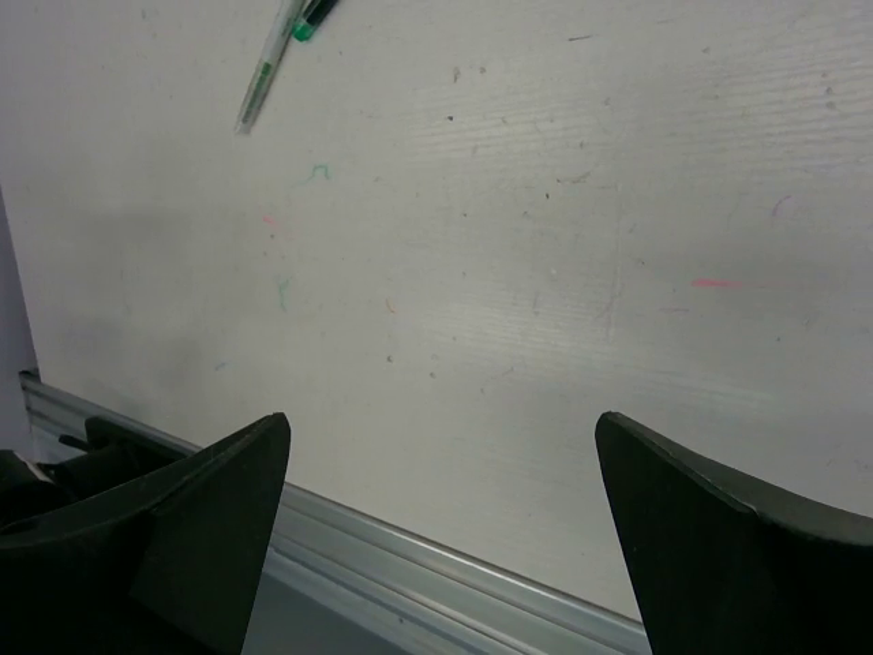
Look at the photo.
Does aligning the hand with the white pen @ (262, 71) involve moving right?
No
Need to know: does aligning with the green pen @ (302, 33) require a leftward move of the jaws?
Yes
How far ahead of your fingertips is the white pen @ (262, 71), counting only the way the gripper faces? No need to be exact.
26 cm
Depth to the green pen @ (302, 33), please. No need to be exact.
31 cm
